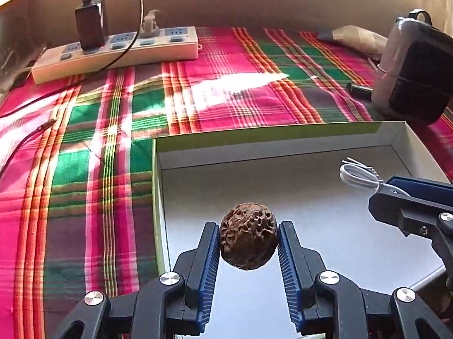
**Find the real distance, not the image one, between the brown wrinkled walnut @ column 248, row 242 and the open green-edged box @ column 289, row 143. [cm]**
~12.0cm.

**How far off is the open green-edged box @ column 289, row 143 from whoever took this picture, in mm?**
~209mm.

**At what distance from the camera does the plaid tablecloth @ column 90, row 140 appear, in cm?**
~20.7cm.

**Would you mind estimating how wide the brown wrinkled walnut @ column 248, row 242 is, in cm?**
~2.6cm.

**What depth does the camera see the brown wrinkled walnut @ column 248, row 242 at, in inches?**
~4.1in.

